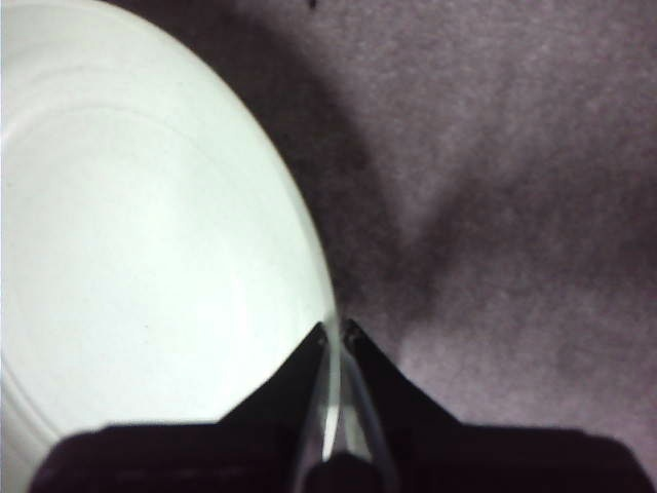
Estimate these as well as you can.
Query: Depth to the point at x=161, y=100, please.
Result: Somewhere near 0.148 m.
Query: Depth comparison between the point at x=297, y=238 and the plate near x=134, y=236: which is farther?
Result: The plate near x=134, y=236.
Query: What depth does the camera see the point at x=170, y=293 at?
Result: 0.164 m, roughly.
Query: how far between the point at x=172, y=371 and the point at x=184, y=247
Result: About 0.048 m, straight-line.
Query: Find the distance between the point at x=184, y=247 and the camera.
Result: I'd estimate 0.158 m.
